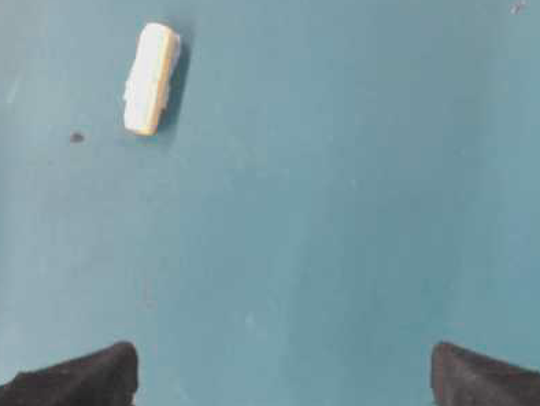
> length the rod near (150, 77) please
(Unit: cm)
2.4 cm
